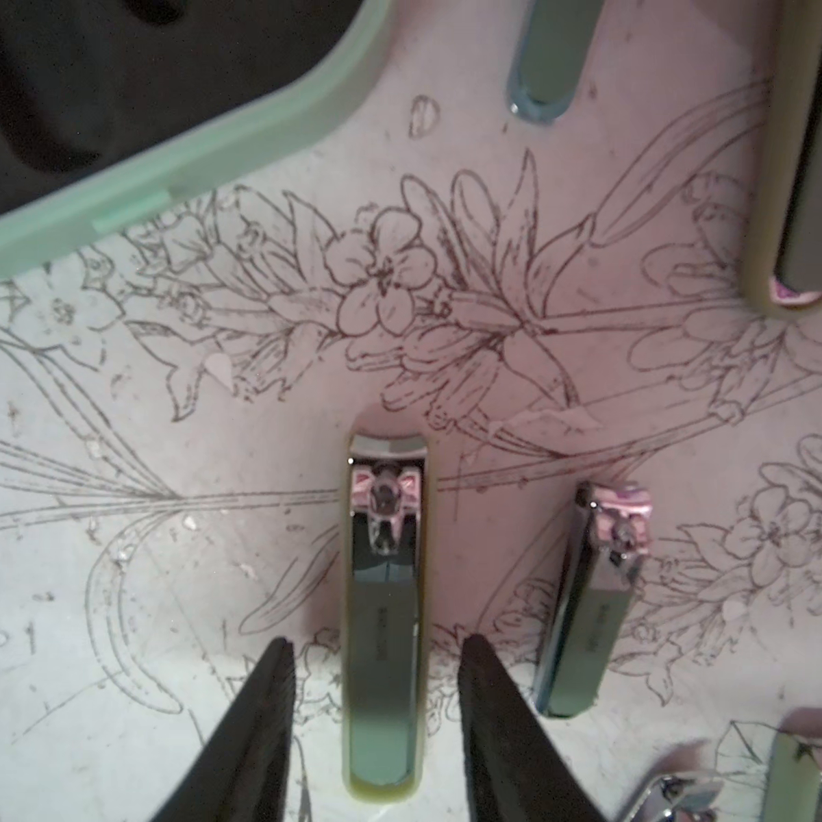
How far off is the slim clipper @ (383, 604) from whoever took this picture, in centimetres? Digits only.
9.0
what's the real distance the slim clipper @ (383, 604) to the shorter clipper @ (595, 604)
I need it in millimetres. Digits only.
44
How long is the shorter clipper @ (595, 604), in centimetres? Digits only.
5.4
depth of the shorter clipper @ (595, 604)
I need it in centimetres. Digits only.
9.4
